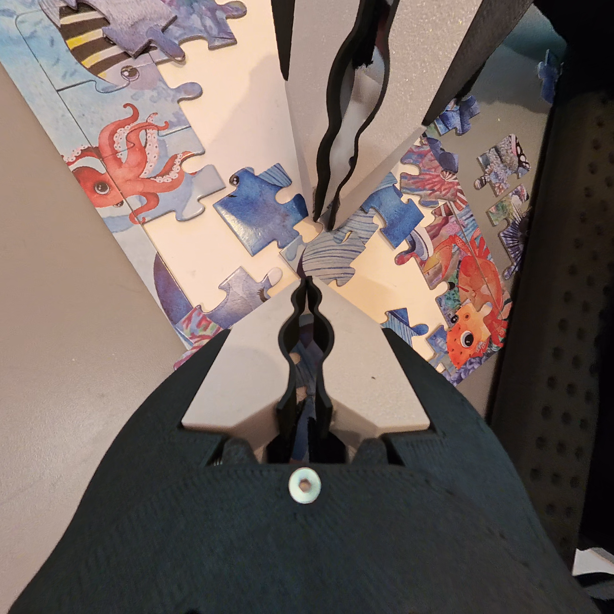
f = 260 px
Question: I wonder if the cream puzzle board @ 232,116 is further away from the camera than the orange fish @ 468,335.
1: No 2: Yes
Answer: 1

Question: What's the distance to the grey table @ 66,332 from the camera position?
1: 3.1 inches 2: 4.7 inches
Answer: 2

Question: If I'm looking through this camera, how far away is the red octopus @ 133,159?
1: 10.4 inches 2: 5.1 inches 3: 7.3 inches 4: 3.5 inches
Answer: 2

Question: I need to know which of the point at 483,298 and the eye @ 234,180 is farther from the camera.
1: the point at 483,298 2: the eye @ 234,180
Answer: 1

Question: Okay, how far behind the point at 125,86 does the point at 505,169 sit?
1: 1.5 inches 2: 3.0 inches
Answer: 2

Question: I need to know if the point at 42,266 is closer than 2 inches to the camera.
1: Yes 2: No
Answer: 2

